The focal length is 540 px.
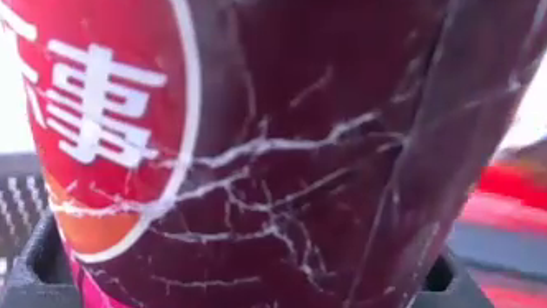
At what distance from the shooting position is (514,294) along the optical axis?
0.781ft

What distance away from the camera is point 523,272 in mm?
238

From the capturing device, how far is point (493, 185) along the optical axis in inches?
8.70

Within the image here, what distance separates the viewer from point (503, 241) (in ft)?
0.801
